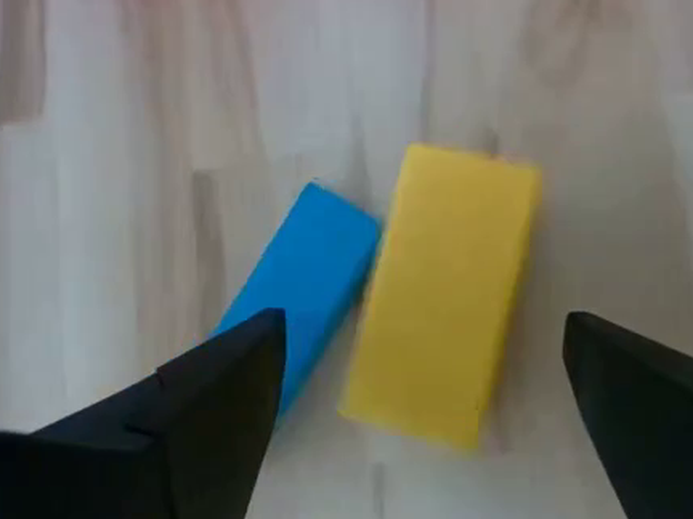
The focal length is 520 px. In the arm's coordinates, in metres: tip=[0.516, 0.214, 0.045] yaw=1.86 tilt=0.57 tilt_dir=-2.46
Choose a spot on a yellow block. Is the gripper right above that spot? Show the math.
Yellow block: pixel (441, 295)
Going straight down, the gripper lands at: (428, 331)
Error right in the image: about 0.003 m
Error up in the image: about 0.007 m
Image right, in the arm's axes = (cos(yaw), sin(yaw)) = (cos(1.86), sin(1.86)) = (-0.285, 0.958)
Image up, in the arm's axes = (-sin(yaw), cos(yaw)) = (-0.958, -0.285)
Move = error right * image right + error up * image up = 0.003 * (-0.285, 0.958) + 0.007 * (-0.958, -0.285) = (-0.008, 0.001) m
New position = tip + move = (0.516, 0.214) + (-0.008, 0.001) = (0.508, 0.215) m
Distance to move = sqrt((-0.008)^2 + 0.001^2) = 0.008 m
Lined up (within 0.02 m)? 0.008 < 0.02, so yes
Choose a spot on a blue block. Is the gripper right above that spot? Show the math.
Blue block: pixel (299, 284)
Going straight down, the gripper lands at: (428, 331)
Error right in the image: about -0.033 m
Error up in the image: about 0.011 m
Image right, in the arm's axes = (cos(yaw), sin(yaw)) = (cos(1.86), sin(1.86)) = (-0.285, 0.958)
Image up, in the arm's axes = (-sin(yaw), cos(yaw)) = (-0.958, -0.285)
Move = error right * image right + error up * image up = -0.033 * (-0.285, 0.958) + 0.011 * (-0.958, -0.285) = (-0.001, -0.035) m
New position = tip + move = (0.516, 0.214) + (-0.001, -0.035) = (0.515, 0.179) m
Distance to move = sqrt((-0.001)^2 + (-0.035)^2) = 0.035 m
Lined up (within 0.02 m)? 0.035 >= 0.02, so no
